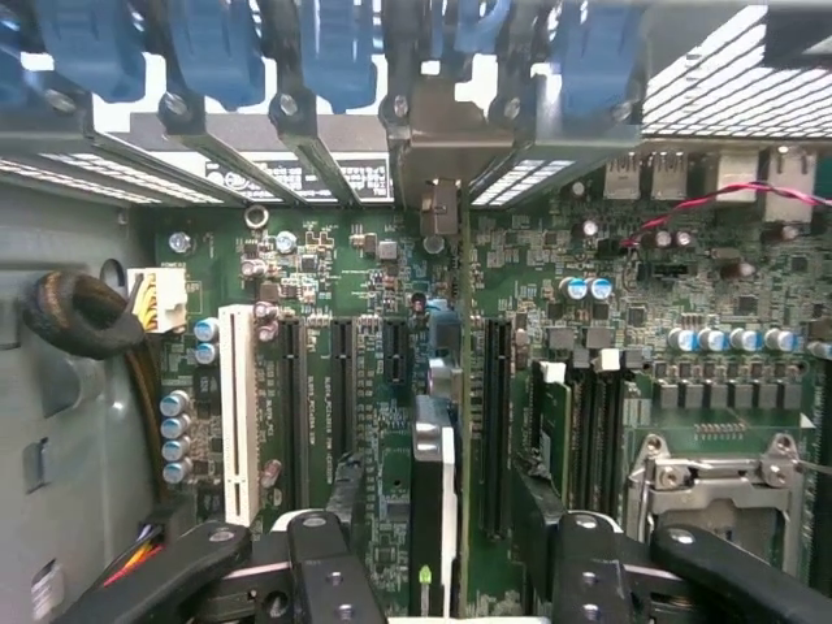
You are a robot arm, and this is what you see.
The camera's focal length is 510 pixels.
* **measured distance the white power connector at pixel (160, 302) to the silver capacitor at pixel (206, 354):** 0.027 m
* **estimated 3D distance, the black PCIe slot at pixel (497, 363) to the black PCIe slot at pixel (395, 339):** 0.041 m
